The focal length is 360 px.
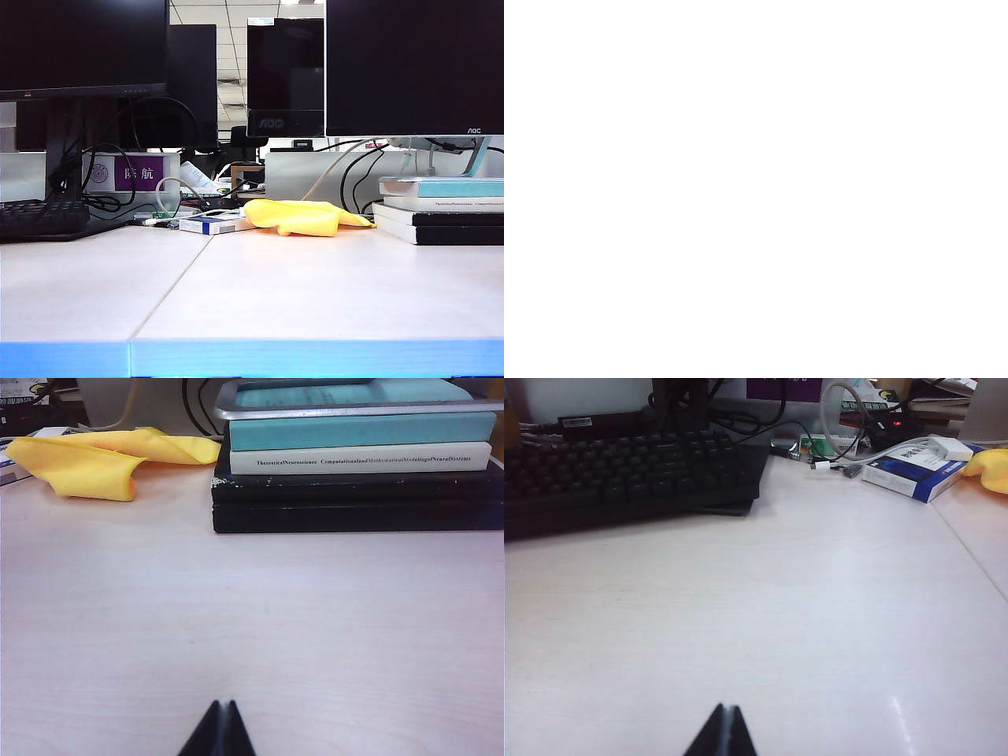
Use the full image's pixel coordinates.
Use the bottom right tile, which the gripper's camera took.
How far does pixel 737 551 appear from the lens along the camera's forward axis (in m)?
0.358

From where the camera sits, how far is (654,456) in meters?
0.408

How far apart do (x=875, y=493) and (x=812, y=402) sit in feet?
0.576

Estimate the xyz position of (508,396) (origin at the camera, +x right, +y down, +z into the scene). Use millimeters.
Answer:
(-364, -246, 509)

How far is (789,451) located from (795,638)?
37.8 cm

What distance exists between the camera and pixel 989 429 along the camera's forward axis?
568mm

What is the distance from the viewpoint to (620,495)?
35.9 centimetres

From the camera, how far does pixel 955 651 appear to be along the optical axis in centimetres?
26.5

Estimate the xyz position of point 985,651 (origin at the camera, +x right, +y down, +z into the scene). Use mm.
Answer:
(165, 62, 266)

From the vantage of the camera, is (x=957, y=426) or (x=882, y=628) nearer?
(x=882, y=628)

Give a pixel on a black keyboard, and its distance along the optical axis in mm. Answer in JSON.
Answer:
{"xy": [623, 467], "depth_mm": 388}

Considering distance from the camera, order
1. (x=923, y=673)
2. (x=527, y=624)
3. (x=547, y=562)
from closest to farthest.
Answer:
1. (x=923, y=673)
2. (x=527, y=624)
3. (x=547, y=562)

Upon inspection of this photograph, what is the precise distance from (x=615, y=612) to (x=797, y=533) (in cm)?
20.2

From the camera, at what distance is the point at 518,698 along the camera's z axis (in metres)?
0.224

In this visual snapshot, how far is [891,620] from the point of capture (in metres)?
0.288

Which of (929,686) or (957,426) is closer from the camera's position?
(929,686)

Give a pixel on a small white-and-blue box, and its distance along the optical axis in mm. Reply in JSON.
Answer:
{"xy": [915, 467], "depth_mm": 488}

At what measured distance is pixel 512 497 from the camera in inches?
13.37

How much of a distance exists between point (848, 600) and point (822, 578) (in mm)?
35
